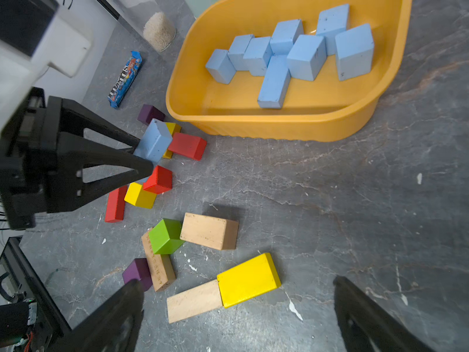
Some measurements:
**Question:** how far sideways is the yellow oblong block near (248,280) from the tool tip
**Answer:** Right: 1.0 centimetres

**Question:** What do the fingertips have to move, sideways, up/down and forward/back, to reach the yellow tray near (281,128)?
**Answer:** Right: 3.8 centimetres, up: 4.3 centimetres, forward: 11.7 centimetres

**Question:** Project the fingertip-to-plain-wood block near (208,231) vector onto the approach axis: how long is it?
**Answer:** Approximately 10.2 centimetres

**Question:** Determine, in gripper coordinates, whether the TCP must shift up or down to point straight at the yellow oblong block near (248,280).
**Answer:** Down

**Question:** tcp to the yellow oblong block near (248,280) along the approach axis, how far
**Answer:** Approximately 6.6 centimetres

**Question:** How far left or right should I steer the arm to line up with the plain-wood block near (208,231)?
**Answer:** Left: 3.3 centimetres

